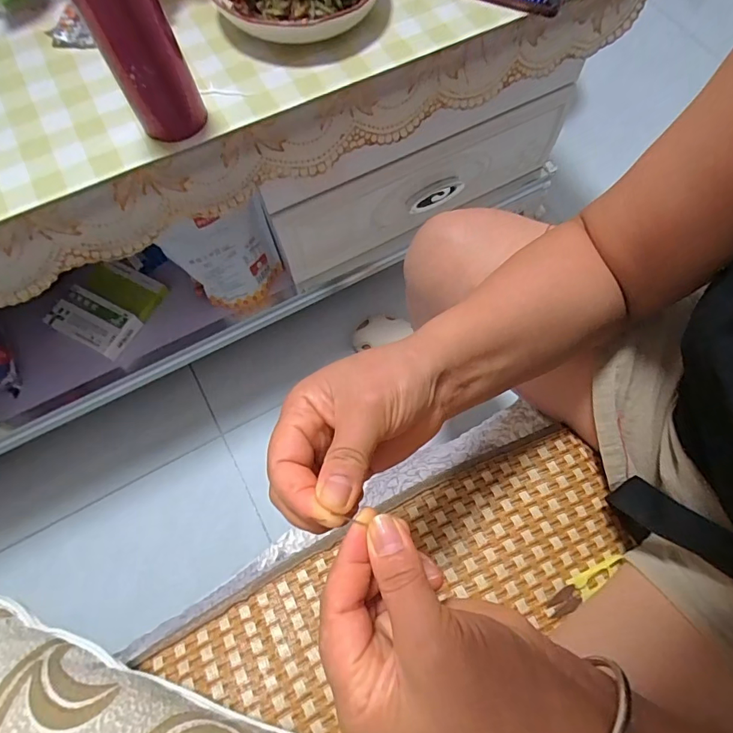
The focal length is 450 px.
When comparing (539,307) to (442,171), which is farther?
(442,171)

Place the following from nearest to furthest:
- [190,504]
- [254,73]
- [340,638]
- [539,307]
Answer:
[340,638] < [539,307] < [254,73] < [190,504]

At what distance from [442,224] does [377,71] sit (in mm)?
241

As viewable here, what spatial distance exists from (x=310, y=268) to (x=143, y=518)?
55.5 cm

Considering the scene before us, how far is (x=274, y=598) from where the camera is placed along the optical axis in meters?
0.41

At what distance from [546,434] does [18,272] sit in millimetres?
587

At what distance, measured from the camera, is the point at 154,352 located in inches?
32.10

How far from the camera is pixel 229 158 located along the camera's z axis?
53.3cm

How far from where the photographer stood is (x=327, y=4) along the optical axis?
0.54 metres

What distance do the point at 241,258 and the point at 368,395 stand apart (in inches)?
23.65

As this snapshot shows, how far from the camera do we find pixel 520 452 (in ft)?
1.40

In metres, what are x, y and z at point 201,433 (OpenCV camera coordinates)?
(-0.322, 0.134, 0.913)

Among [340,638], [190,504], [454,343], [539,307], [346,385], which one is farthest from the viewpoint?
[190,504]

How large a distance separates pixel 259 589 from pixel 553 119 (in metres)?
0.88

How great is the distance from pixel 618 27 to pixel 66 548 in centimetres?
122.1

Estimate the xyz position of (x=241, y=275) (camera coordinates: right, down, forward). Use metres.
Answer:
(-0.207, -0.152, 0.779)

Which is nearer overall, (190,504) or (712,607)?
(712,607)

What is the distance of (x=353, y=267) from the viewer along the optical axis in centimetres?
87.9

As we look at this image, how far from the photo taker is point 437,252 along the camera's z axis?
17.41 inches

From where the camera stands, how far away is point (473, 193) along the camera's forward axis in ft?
2.90

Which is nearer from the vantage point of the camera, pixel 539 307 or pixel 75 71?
pixel 539 307

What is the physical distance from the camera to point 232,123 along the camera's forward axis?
20.30 inches

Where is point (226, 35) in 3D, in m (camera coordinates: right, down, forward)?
(-0.163, -0.392, 0.553)
